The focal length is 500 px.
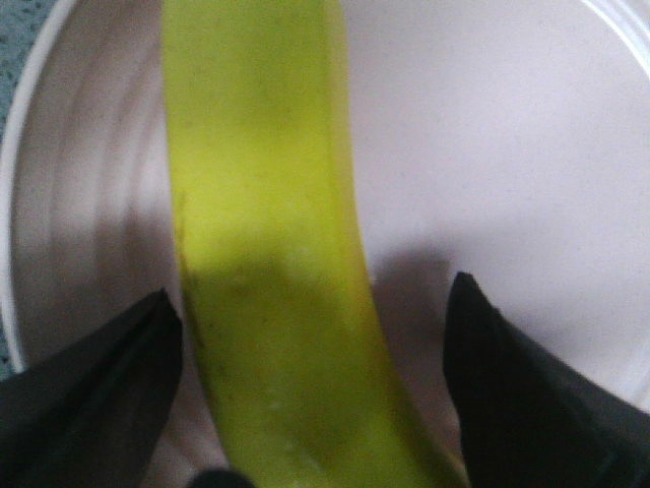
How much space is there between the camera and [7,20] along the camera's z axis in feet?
0.417

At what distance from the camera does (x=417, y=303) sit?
0.451ft

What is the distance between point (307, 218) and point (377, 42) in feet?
0.194

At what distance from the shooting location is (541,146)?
0.138 meters

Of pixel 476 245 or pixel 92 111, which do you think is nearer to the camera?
pixel 92 111

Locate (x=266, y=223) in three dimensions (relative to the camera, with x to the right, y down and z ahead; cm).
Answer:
(-1.1, 0.0, 9.1)

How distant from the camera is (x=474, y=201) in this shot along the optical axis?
138mm

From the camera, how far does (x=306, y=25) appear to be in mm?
90

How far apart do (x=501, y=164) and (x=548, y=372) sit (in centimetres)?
7.0

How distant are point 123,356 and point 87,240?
3.6 cm

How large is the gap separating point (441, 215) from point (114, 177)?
0.273 ft

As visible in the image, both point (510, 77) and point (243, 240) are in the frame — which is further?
point (510, 77)

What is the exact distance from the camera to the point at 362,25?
124 mm

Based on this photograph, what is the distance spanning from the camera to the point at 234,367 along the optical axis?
0.094 m

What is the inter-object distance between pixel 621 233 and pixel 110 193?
13.5 cm

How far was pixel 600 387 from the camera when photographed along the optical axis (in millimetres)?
79

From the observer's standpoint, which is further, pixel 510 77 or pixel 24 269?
pixel 510 77

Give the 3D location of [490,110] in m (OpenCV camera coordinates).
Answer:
(0.044, -0.030, 0.135)

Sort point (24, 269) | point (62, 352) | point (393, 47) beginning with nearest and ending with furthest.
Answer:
point (62, 352) < point (24, 269) < point (393, 47)

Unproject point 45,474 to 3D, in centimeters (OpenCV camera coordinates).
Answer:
(-3.6, 3.3, 6.5)

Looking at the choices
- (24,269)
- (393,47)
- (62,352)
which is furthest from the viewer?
(393,47)

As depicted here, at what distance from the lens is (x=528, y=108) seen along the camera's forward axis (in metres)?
0.135

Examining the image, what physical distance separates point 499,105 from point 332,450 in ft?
0.315
